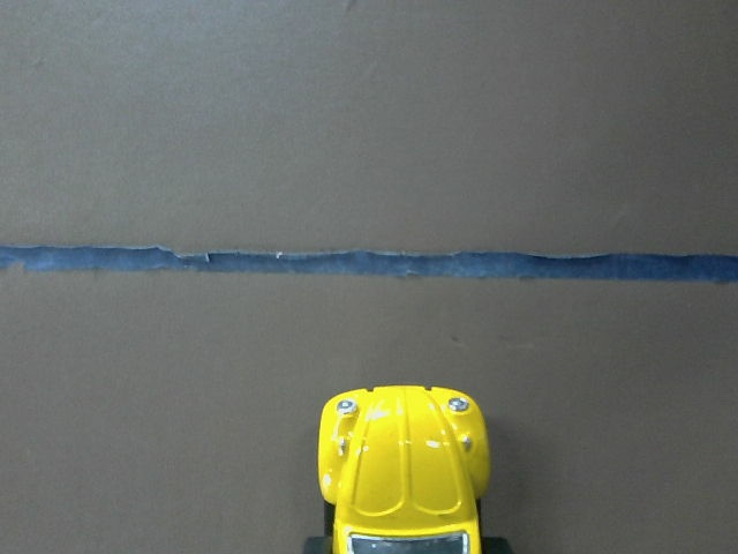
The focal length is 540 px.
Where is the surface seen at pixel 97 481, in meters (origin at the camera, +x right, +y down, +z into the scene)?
(-0.093, 0.069, 0.182)

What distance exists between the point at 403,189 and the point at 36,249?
138mm

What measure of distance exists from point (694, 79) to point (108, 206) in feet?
0.749

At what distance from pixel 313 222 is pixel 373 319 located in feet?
0.139

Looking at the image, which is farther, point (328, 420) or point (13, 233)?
point (13, 233)

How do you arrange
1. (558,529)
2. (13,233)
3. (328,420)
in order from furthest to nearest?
(13,233), (558,529), (328,420)

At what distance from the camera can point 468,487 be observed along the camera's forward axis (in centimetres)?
13.1

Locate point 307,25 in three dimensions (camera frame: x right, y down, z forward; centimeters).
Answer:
(-2.5, -10.1, 21.3)

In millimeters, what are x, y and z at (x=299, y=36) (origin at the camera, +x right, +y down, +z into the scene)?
(-28, -97, 213)

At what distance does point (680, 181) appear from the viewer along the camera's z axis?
19.8cm

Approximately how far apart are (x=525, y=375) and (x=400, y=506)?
0.077 metres

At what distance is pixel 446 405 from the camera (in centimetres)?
14.2

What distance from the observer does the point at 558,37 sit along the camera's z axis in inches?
8.28

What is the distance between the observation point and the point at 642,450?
0.593ft

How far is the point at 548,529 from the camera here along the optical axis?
17.7 cm

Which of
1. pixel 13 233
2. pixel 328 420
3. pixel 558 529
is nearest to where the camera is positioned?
pixel 328 420

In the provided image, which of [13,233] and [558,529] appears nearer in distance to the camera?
[558,529]

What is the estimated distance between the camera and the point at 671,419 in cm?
18.2

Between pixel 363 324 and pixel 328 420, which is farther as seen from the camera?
pixel 363 324

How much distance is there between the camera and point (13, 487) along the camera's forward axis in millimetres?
182

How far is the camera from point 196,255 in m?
0.197

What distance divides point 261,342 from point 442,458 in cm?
8.4

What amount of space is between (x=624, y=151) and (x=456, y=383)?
4.24 inches
